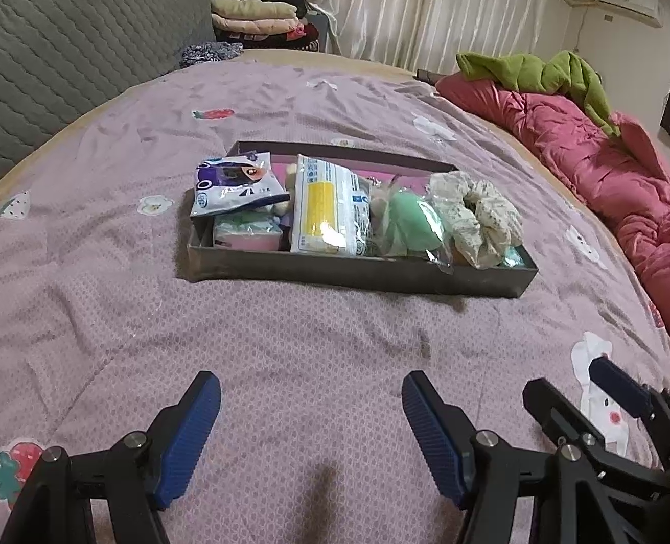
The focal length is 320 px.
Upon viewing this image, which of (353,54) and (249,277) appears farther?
(353,54)

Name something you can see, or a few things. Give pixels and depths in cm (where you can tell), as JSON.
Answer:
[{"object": "cream floral scrunchie", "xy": [476, 215], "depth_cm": 23.4}, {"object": "white-purple pouch", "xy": [235, 182], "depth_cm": 24.4}, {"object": "green garment", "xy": [542, 74]}, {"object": "pink quilt", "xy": [624, 192]}, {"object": "grey quilted headboard", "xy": [10, 54]}, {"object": "dark shallow box", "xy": [353, 280], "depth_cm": 23.3}]

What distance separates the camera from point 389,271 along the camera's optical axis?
9.07 inches

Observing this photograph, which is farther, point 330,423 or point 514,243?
point 514,243

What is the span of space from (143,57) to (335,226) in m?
1.029

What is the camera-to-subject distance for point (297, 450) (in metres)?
0.149

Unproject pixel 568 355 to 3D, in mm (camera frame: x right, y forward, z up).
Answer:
(220, 226, -72)

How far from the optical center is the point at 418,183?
0.409 meters

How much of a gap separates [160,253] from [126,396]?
0.131 meters

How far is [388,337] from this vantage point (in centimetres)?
21.3

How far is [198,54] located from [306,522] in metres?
1.477

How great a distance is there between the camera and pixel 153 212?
0.875 feet

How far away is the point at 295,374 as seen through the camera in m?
0.183

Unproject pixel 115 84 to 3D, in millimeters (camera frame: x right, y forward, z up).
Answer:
(-596, 599, 546)

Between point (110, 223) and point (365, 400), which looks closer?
point (365, 400)

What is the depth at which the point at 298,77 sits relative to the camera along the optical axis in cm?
73.4

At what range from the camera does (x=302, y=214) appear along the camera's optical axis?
0.783 ft

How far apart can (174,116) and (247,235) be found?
0.397 m
